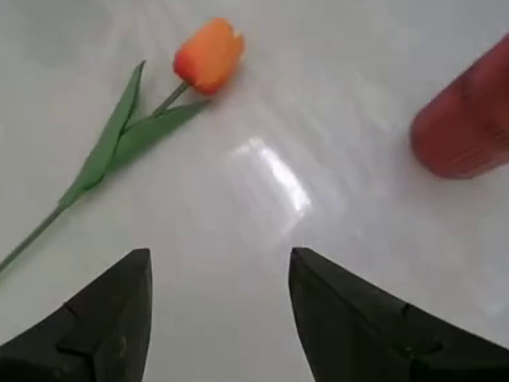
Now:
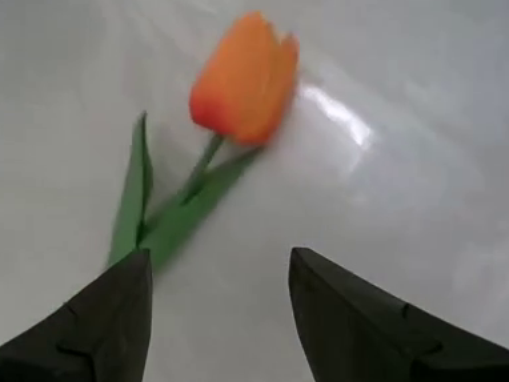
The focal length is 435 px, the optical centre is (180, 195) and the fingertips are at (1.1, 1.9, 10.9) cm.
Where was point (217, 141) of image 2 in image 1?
[184, 87]
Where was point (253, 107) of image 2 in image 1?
[212, 69]
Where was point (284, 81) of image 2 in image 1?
[233, 60]
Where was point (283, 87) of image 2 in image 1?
[231, 63]
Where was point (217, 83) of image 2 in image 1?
[194, 50]
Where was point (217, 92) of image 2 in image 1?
[193, 55]
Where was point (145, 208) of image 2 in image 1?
[128, 119]
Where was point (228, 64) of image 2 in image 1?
[202, 41]
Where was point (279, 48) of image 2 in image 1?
[233, 40]
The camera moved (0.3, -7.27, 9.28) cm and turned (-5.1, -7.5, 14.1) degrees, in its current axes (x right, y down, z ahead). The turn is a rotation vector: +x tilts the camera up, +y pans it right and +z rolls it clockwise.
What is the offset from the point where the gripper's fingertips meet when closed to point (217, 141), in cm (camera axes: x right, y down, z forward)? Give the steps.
Same point in image 1: (184, 87)
Lens distortion: small
Without the rotation = (184, 87) rotated by (5.1, 7.5, -14.1) degrees = (209, 40)
Shift in y = 40 - 141 = -101 px
Pixels from centre = 40 - 195 = -155 px
Depth = (focal length * move down - pixels from centre * move ahead) / shift = (435 * (-7.27) - (-155) * 9.28) / (-101) = (-3162.45 - (-1438.4)) / (-101) = -1724.05 / (-101) = 17.1 cm
Right of the camera = (x - centre x) * depth / focal length = (217 - 180) * 17.1 / 435 = 1.5 cm
Down from the camera = (y - centre y) * depth / focal length = (141 - 195) * 17.1 / 435 = -2.1 cm
From the fingertips = (right, down, depth) - fingertips = (1.5, -2.1, 17.1) - (1.1, 1.9, 10.9) = (0.4, -4.0, 6.2) cm
Between the fingers? no
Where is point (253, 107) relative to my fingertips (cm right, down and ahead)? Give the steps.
Same point in image 1: (212, 69)
Lens distortion: small
Without the rotation = (212, 69) rotated by (5.1, 7.5, -14.1) degrees = (233, 13)
Shift in y = 13 - 107 = -94 px
Pixels from centre = 13 - 195 = -182 px
Depth = (focal length * move down - pixels from centre * move ahead) / shift = (435 * (-7.27) - (-182) * 9.28) / (-94) = (-3162.45 - (-1688.96)) / (-94) = -1473.49 / (-94) = 15.7 cm
Right of the camera = (x - centre x) * depth / focal length = (253 - 180) * 15.7 / 435 = 2.6 cm
Down from the camera = (y - centre y) * depth / focal length = (107 - 195) * 15.7 / 435 = -3.2 cm
From the fingertips = (right, down, depth) - fingertips = (2.6, -3.2, 15.7) - (1.1, 1.9, 10.9) = (1.5, -5.1, 4.8) cm
Between the fingers? no
